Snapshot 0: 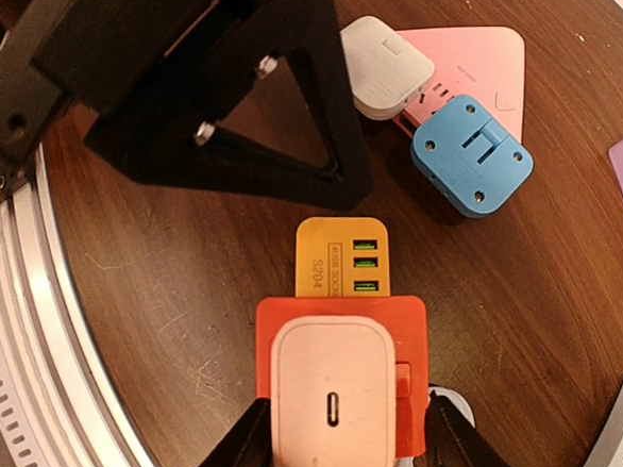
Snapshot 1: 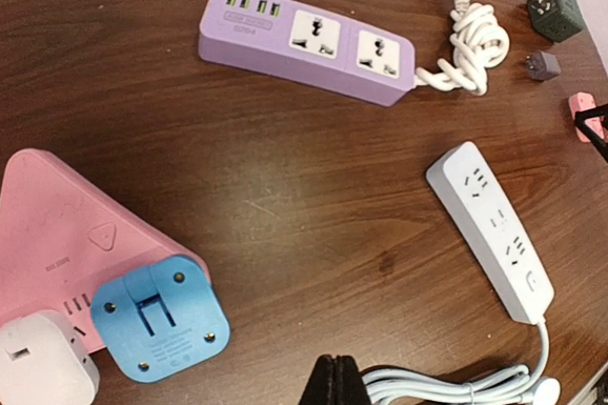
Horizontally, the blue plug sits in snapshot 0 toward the right.
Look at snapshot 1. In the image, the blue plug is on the left.
